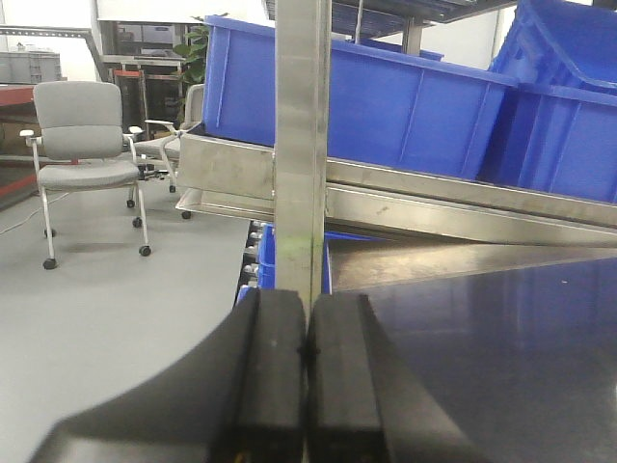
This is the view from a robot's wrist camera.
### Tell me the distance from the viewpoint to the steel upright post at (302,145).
58.7 cm

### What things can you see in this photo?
There are grey chairs on wheels, blue bins, metal posts and rails, a shiny metal surface, a plant and dark gripper fingers.

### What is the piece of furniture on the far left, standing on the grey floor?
A grey chair on wheels.

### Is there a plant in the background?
Yes, some green leaves can be seen in the background.

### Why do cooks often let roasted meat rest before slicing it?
Resting helps the meat hold on to its juices when it is cut.

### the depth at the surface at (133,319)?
188.4 cm

